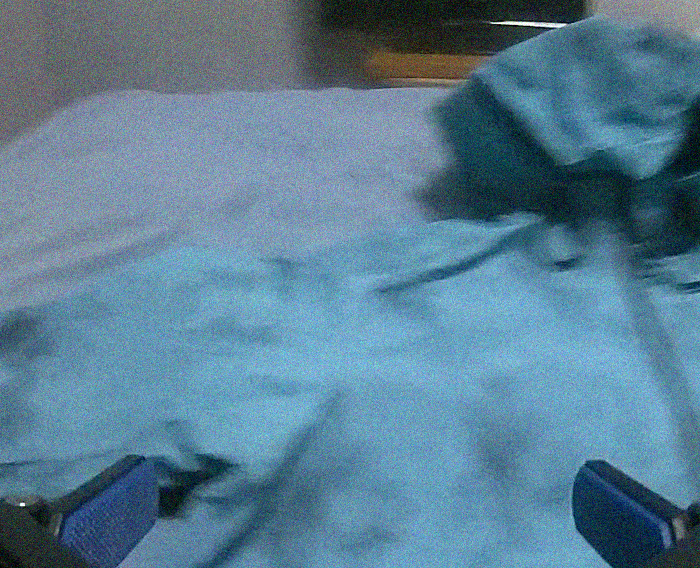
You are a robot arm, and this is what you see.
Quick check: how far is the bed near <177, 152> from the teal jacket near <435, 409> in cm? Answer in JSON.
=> {"result_cm": 67.9}
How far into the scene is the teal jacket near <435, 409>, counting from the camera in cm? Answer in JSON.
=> {"result_cm": 45.4}
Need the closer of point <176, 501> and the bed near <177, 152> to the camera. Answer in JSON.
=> {"result": "point <176, 501>"}
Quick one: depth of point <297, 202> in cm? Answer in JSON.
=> {"result_cm": 76.4}
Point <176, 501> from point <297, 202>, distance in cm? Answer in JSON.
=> {"result_cm": 46.3}
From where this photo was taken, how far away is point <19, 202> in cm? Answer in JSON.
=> {"result_cm": 85.6}
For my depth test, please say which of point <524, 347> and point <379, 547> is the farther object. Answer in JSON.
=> {"result": "point <524, 347>"}
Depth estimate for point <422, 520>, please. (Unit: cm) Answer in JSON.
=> {"result_cm": 37.5}
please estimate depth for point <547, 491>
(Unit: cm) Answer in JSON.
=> {"result_cm": 39.8}
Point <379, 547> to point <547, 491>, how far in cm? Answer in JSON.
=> {"result_cm": 12.5}
